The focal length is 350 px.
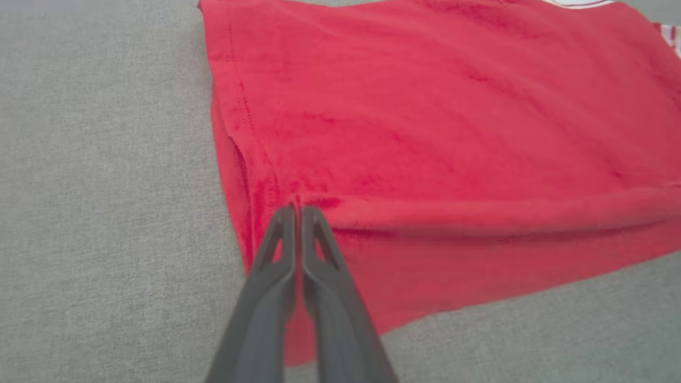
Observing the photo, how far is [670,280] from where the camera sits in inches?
8.53

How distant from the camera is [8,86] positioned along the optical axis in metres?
0.201

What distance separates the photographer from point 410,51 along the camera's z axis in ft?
0.868

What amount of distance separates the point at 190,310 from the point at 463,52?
10.01 inches

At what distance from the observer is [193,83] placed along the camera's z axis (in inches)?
8.78

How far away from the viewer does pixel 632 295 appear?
207 millimetres

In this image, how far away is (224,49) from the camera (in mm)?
216

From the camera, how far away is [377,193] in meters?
0.198

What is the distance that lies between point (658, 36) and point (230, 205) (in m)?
0.394

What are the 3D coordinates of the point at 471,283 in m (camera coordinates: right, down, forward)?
(0.069, 0.049, 0.191)

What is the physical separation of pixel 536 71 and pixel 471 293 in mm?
189

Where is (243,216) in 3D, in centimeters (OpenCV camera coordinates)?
(-5.1, 1.3, 17.8)

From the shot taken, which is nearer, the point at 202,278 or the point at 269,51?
the point at 202,278

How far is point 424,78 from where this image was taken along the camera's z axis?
0.253 meters

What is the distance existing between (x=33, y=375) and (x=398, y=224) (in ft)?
0.599

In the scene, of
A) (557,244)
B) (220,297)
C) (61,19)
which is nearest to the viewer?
(220,297)

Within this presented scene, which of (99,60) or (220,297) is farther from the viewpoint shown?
(99,60)

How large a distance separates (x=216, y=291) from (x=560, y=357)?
0.580 feet

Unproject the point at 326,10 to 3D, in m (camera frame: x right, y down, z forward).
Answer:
(-0.011, -0.142, 0.270)

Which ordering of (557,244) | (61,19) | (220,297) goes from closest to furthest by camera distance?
1. (220,297)
2. (557,244)
3. (61,19)

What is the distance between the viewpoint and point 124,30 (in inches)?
9.59

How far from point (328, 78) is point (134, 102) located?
12.7 cm

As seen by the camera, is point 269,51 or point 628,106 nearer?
point 269,51
